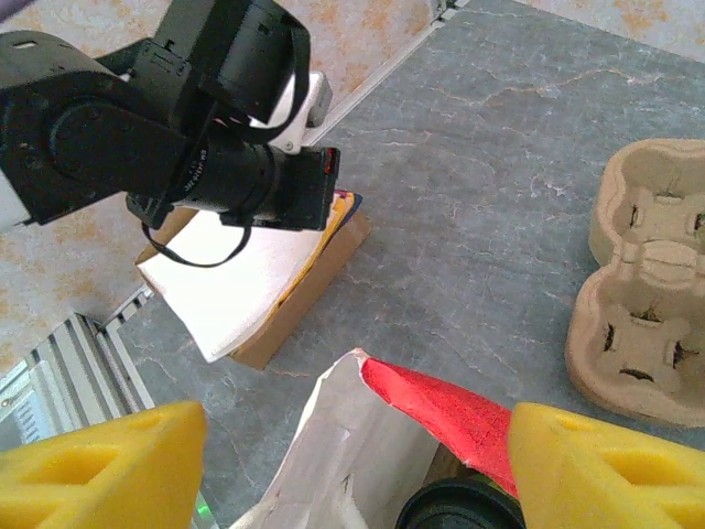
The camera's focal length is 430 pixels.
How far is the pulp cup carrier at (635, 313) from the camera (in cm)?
33.2
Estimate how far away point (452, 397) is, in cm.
17.4
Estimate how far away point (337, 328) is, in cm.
46.6
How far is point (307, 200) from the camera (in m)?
0.324
